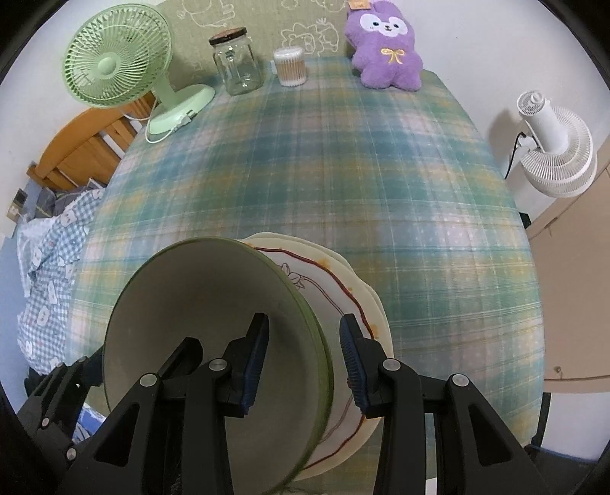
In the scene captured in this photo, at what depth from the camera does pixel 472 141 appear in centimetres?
26.2

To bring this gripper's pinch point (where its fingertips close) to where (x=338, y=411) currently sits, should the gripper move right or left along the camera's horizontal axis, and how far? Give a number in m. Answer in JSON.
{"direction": "right", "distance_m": 0.023}

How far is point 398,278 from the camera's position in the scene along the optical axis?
0.208 meters

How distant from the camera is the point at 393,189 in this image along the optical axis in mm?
244

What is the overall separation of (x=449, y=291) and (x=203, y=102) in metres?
0.525

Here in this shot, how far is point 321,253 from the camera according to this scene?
0.589 ft

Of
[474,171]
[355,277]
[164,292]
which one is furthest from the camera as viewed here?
[474,171]

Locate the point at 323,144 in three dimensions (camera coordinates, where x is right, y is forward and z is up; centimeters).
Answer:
(2.7, 28.2, 15.3)

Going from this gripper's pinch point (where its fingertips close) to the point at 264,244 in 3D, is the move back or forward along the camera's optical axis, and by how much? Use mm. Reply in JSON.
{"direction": "forward", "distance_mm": 56}

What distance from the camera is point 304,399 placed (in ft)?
0.331

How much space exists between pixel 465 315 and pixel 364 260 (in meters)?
0.118

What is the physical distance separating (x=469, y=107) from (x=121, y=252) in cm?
85.8

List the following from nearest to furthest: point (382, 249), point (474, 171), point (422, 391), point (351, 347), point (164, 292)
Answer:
point (422, 391) < point (351, 347) < point (164, 292) < point (382, 249) < point (474, 171)

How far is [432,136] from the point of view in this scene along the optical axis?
27.1 centimetres

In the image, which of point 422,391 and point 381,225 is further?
point 381,225

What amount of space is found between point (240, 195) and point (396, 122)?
0.249 meters

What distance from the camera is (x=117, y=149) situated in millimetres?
574

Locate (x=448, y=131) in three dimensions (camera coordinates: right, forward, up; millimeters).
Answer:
(226, 273, 202)

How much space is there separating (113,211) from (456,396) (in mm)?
477

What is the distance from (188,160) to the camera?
1.020ft

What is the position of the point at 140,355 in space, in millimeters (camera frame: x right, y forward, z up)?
(-96, 106, -56)

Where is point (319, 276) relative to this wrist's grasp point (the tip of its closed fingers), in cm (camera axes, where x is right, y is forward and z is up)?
(1.0, 3.6, 2.5)

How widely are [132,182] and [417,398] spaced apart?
1.543ft

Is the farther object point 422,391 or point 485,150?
point 485,150

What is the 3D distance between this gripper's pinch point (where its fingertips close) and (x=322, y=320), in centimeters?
3.4

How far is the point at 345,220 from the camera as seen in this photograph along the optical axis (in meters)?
0.237

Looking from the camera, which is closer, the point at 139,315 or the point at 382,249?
the point at 139,315
